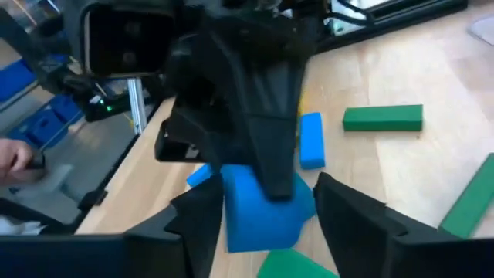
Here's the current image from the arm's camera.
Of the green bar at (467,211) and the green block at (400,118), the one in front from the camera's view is the green bar.
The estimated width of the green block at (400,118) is 27 millimeters.
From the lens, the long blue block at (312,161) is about 262 millimeters away.
